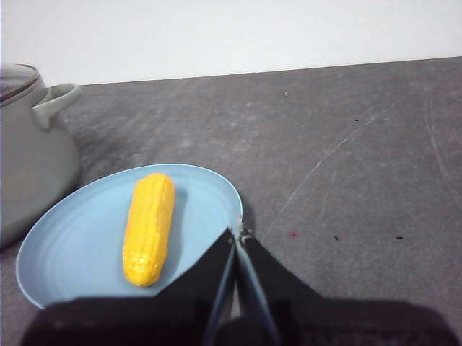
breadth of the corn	3.6 cm
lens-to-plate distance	30.0 cm
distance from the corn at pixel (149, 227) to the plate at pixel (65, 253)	9.4 cm
